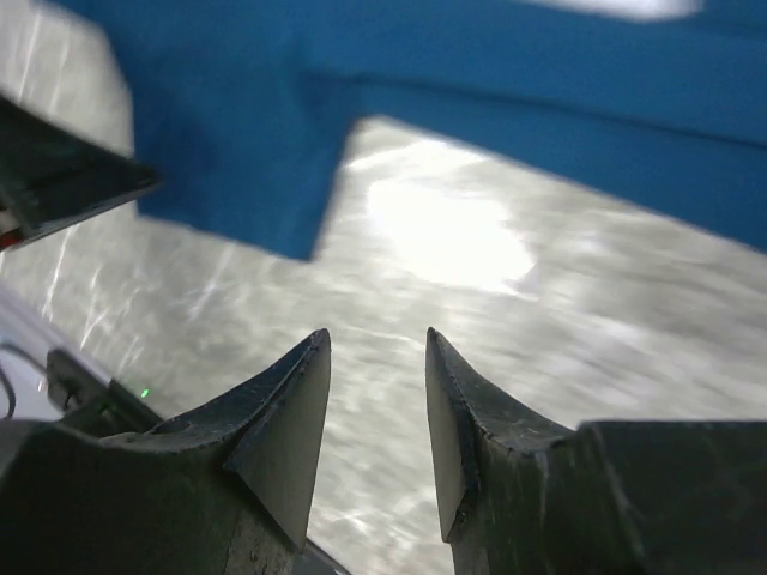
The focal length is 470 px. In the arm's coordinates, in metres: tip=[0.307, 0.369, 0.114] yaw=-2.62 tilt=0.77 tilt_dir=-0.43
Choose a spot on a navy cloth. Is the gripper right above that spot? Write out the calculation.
Navy cloth: at (228, 156)
Going straight down, the gripper lands at: (482, 274)
Error right in the image ≈ -0.160 m
Error up in the image ≈ 0.057 m
Image right, in the arm's axes = (cos(yaw), sin(yaw)) = (cos(-2.62), sin(-2.62)) = (-0.867, -0.498)
Image up, in the arm's axes = (-sin(yaw), cos(yaw)) = (0.498, -0.867)
Move = error right × image right + error up × image up = -0.160 × (-0.867, -0.498) + 0.057 × (0.498, -0.867) = (0.167, 0.030) m
Target = tip + move = (0.307, 0.369) + (0.167, 0.030) = (0.474, 0.399) m
Distance to move = √(0.167² + 0.030²) = 0.170 m
Lined up (within 0.02 m)? 0.170 ≥ 0.02, so no
